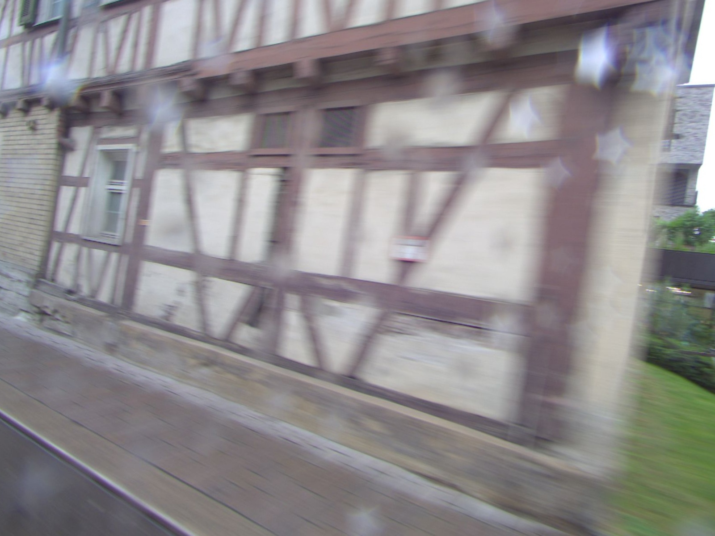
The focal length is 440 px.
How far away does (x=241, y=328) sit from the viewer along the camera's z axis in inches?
181

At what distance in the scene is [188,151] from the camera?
215 inches

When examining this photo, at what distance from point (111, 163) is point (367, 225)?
480 cm

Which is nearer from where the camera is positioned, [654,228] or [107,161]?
[654,228]

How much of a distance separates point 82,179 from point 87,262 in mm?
1262

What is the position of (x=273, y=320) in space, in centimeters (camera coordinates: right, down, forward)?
(-82, 50, 440)

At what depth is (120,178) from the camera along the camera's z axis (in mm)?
6643

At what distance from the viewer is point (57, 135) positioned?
7.13 m

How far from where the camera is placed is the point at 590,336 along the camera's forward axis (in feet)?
9.30

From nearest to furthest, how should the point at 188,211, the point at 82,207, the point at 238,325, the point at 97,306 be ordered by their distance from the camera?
1. the point at 238,325
2. the point at 188,211
3. the point at 97,306
4. the point at 82,207

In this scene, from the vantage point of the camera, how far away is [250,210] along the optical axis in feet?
15.7

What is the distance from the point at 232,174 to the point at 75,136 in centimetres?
378

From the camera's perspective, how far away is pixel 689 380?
32.8ft

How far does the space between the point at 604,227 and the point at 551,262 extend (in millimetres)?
401

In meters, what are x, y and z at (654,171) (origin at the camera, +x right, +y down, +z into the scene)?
(1.90, -0.60, 2.73)

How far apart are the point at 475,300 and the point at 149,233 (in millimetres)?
4275

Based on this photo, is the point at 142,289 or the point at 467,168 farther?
the point at 142,289

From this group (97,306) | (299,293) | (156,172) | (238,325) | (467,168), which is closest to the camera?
(467,168)

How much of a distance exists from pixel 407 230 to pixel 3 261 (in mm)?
7799

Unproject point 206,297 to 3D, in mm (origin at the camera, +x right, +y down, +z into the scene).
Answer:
(-1661, 318, 4969)

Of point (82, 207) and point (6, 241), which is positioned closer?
point (82, 207)

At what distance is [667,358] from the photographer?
10151 millimetres

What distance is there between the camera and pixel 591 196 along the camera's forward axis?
9.57 feet
